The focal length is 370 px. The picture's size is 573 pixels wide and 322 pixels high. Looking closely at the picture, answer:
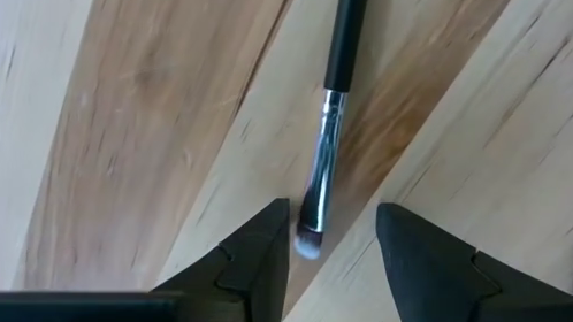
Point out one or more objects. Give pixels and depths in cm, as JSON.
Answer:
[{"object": "thin dark-handled brush", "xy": [337, 63], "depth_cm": 8.5}]

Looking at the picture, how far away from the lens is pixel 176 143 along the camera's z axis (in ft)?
0.32

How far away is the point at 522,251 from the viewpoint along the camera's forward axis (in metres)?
0.10

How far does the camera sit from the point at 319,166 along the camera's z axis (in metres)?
0.10

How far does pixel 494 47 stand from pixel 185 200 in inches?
3.40

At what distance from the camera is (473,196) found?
0.10m

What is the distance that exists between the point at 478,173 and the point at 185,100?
3.00 inches

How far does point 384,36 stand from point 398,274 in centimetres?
5.6

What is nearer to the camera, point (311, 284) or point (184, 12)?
point (184, 12)

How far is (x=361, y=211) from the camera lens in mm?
100

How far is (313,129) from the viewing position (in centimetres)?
9.3

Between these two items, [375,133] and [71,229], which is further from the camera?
[71,229]

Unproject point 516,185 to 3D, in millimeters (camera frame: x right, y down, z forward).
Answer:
(59, 6, 93)

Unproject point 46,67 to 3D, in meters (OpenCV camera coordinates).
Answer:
(-0.060, -0.023, 0.095)

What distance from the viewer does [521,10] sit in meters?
0.08

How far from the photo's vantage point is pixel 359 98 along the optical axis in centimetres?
8.9

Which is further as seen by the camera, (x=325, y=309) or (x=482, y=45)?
(x=325, y=309)
